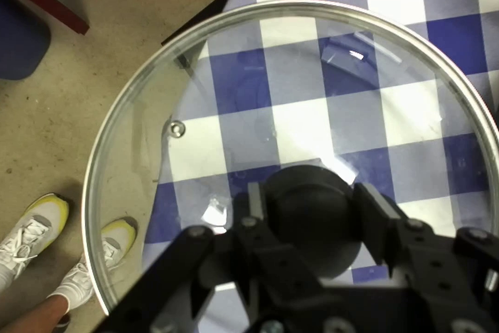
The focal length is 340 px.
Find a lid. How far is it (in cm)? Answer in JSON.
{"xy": [297, 82], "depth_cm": 25.0}
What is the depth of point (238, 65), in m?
0.245
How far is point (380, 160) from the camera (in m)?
0.253
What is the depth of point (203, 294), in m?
0.116
